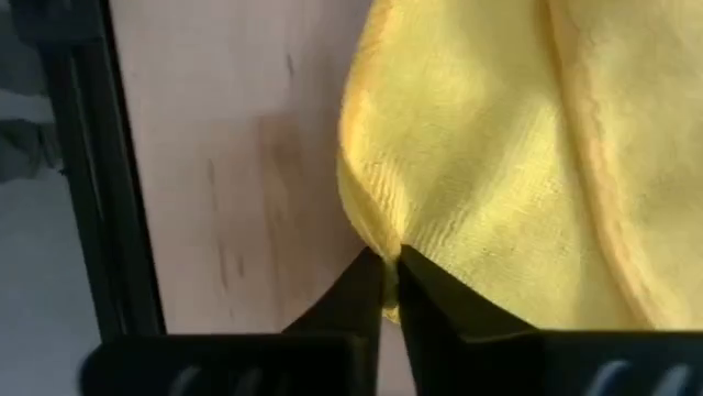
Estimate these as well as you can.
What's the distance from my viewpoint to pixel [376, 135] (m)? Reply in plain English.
Depth: 0.107 meters.
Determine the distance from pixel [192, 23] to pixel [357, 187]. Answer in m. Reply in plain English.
Roughly 0.069 meters in a straight line.
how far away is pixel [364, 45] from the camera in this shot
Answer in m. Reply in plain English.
It's roughly 0.104 meters from the lens.
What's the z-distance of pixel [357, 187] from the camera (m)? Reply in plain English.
It's roughly 0.107 meters from the lens.
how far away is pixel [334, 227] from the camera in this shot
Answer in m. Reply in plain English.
Pixel [334, 227] sits about 0.112 meters away.
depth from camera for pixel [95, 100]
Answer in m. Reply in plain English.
0.107 meters, roughly.
